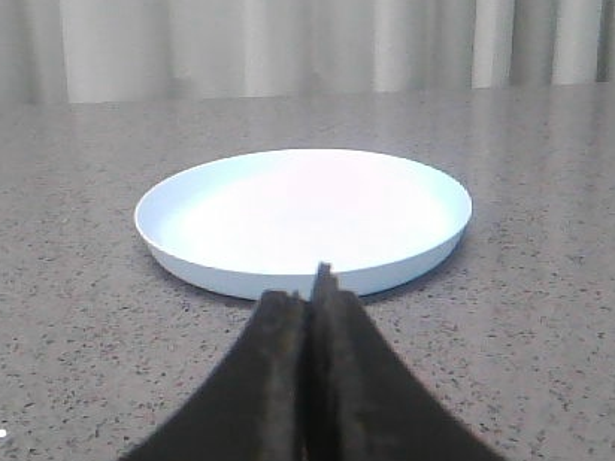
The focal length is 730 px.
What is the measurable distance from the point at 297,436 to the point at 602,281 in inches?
12.07

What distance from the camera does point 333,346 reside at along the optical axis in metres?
0.100

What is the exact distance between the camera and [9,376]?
0.975ft

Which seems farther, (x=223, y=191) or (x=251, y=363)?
(x=223, y=191)

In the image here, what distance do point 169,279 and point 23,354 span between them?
0.264 feet

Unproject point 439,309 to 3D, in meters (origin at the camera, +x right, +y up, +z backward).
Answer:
(0.059, -0.035, -0.333)

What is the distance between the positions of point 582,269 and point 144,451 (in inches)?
12.89

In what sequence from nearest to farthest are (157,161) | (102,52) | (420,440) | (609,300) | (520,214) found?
(420,440)
(609,300)
(520,214)
(157,161)
(102,52)

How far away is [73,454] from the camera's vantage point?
0.830 ft

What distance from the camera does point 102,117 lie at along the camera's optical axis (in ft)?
2.251

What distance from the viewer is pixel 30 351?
0.313 metres

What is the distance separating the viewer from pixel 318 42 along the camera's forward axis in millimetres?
747

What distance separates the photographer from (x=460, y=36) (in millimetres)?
751

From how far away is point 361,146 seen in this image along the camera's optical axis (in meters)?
0.575

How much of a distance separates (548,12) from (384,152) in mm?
324

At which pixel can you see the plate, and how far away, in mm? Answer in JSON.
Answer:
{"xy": [305, 218], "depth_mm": 434}

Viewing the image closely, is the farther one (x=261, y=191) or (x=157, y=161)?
(x=157, y=161)

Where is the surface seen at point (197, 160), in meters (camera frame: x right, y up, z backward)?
(-0.084, 0.054, -0.556)
